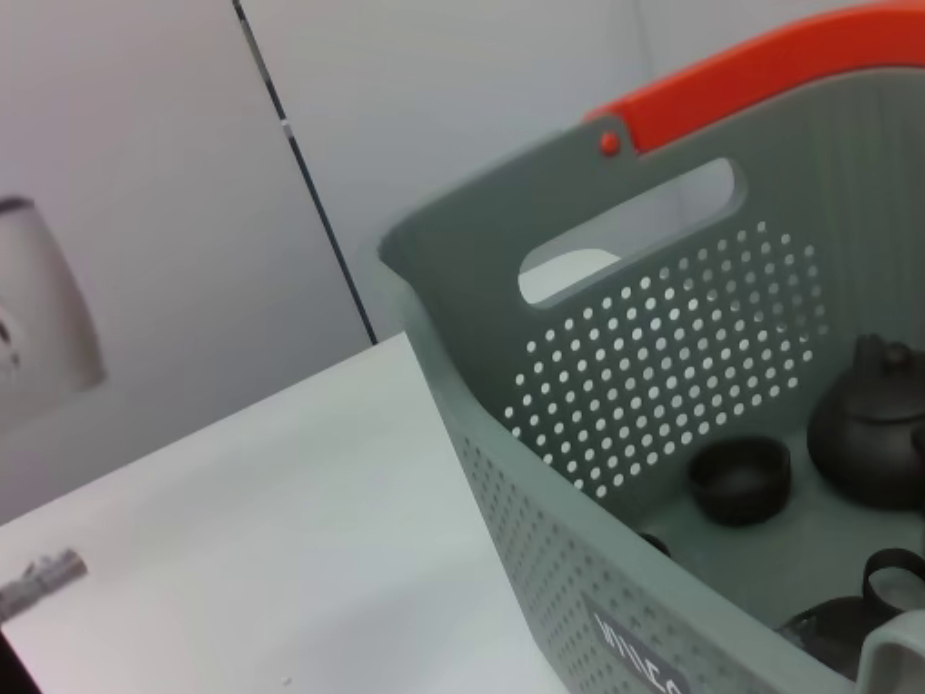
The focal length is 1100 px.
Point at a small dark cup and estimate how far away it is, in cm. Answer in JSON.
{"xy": [736, 476], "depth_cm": 50.9}
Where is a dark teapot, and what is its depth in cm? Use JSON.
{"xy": [905, 427], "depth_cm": 46.6}
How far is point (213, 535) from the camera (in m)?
0.635
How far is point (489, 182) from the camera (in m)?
0.422
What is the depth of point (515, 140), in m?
0.840
